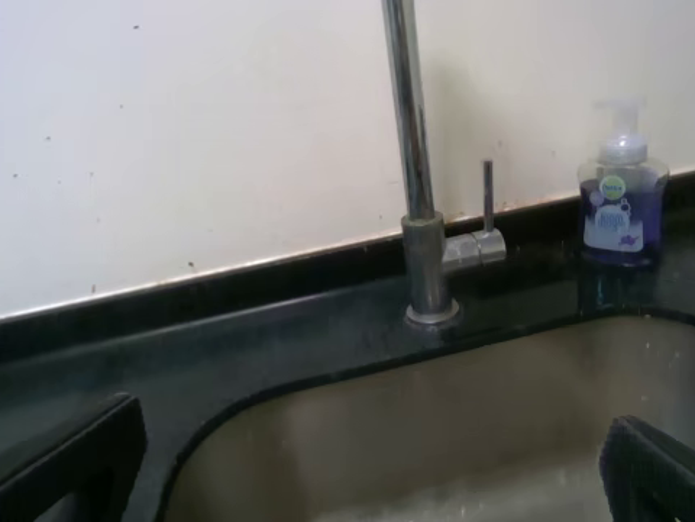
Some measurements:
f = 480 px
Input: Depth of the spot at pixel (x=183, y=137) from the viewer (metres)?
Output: Its depth is about 0.460 m.
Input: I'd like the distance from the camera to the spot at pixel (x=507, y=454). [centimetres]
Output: The spot at pixel (x=507, y=454) sits about 44.9 cm away.
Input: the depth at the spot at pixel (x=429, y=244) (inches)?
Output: That's 16.3 in.
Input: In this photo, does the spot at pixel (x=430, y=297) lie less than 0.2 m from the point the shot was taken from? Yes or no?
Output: no
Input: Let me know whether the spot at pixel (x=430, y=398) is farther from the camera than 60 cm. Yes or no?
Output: no
